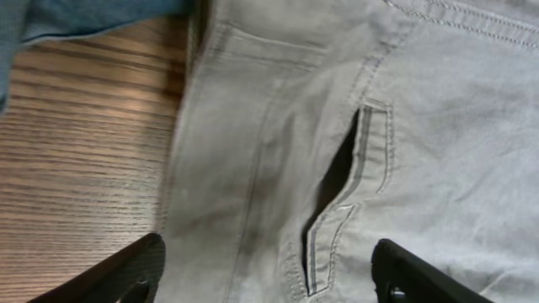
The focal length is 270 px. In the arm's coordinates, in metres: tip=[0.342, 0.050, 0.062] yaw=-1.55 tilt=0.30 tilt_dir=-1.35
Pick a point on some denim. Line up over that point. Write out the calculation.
Denim: pixel (36, 20)
Where the gripper would land: (233, 164)
Gap right in the picture ≈ -0.069 m
Gap up in the picture ≈ 0.072 m
Picture right, in the arm's axes = (cos(yaw), sin(yaw)) = (cos(-1.55), sin(-1.55)) = (0.021, -1.000)
Picture up, in the arm's axes = (-sin(yaw), cos(yaw)) = (1.000, 0.021)
Move = gap right × picture right + gap up × picture up = -0.069 × (0.021, -1.000) + 0.072 × (1.000, 0.021) = (0.071, 0.071) m
New position = tip + move = (0.342, 0.050) + (0.071, 0.071) = (0.413, 0.121) m
Distance to move = √(0.071² + 0.071²) = 0.100 m
Lined up before moving (within 0.02 m)? 0.100 ≥ 0.02, so no
